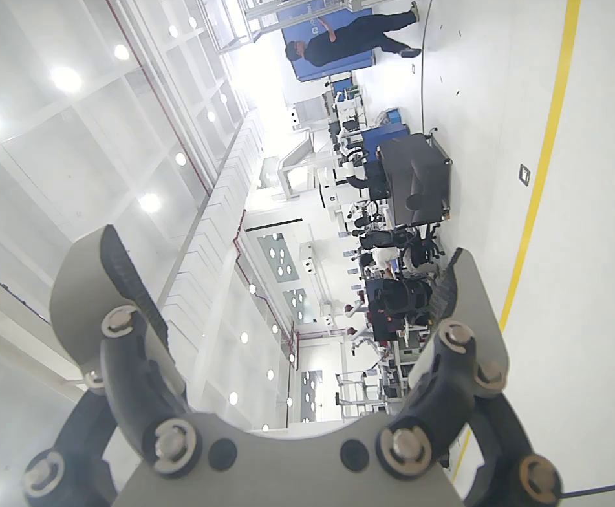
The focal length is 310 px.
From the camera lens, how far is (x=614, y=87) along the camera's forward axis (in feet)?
3.26

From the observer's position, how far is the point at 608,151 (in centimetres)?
108.6

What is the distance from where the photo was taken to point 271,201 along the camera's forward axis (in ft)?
23.98

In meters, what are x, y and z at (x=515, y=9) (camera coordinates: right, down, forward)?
(1.073, -1.249, 1.467)

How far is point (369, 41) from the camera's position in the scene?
3358 millimetres

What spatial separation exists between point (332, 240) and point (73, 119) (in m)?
5.29

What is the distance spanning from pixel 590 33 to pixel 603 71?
0.514 ft

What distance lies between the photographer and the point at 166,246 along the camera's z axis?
5342 mm

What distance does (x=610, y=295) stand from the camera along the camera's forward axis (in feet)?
3.96

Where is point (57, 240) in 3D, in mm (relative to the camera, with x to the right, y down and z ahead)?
(-3134, -157, 3660)

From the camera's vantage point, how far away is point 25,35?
3150 mm

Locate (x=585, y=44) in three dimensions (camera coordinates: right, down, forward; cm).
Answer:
(106.1, -78.9, 107.7)

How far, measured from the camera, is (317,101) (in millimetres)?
7285

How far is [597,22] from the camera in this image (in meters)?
0.98
